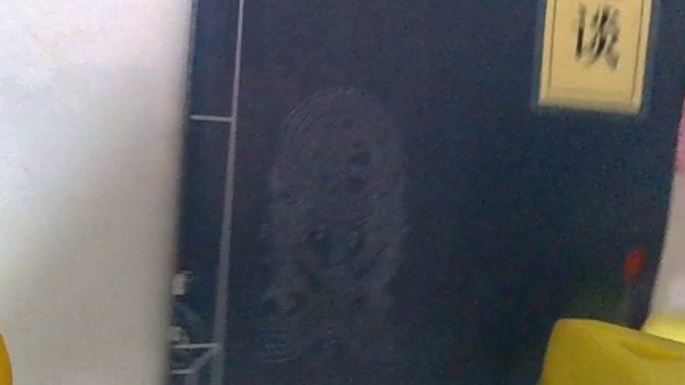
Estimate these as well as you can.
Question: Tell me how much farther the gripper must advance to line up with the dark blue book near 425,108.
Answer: 67mm

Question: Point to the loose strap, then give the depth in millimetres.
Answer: I don't see a loose strap.

